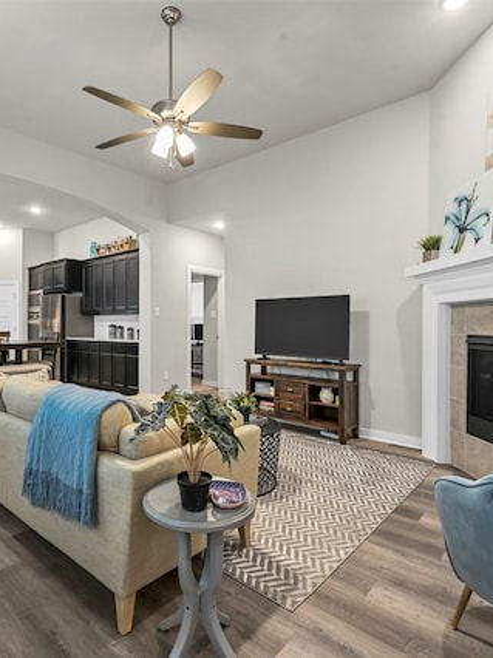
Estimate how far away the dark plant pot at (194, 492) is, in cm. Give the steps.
Endpoints: (202, 471), (202, 511)
Real size ≈ 14.0 cm
Apparent size = 511 - 471 = 40 px
Focal length ≈ 400 px
Depth = focal length · real size / apparent size = 400 · 14.0 / 40 = 140.0 cm
